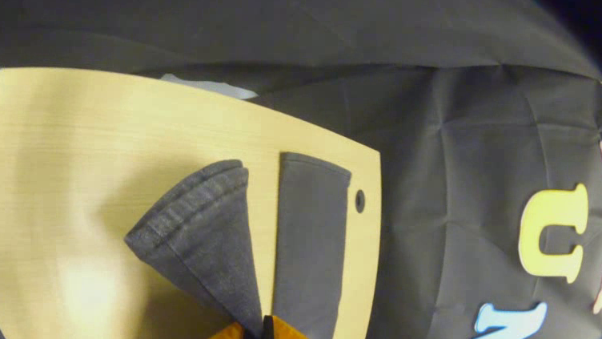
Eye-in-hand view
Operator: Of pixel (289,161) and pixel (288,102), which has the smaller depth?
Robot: pixel (289,161)
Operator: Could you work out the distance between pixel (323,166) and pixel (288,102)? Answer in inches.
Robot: 40.7
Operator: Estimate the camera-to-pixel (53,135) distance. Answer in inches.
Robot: 6.3
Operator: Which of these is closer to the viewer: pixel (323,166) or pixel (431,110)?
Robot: pixel (323,166)
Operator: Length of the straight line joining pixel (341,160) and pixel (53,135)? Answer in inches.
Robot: 22.7
